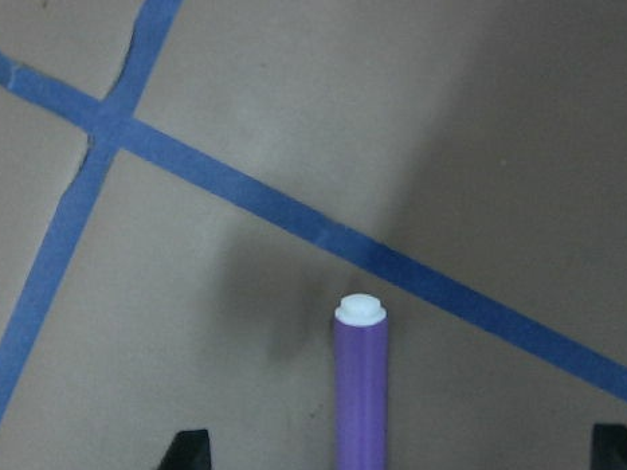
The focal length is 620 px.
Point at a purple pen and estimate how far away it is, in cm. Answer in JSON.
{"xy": [361, 316], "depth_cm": 18.5}
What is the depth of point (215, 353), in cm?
19.9
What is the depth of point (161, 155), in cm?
18.7
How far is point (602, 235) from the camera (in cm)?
18.8
